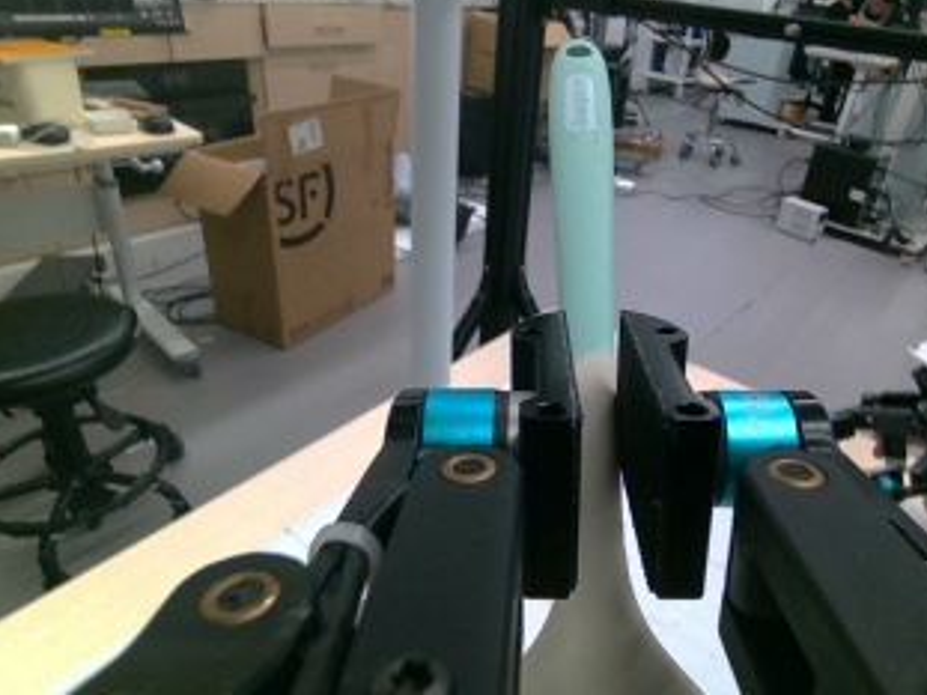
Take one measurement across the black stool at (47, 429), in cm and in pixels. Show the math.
Real size: about 41.3 cm
Edges: (14, 298), (72, 527)
Size in pixels = sqrt((72 - 14)^2 + (527 - 298)^2) = 236 px
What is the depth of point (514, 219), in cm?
134.2
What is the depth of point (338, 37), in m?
2.839
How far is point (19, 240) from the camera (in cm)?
164.5
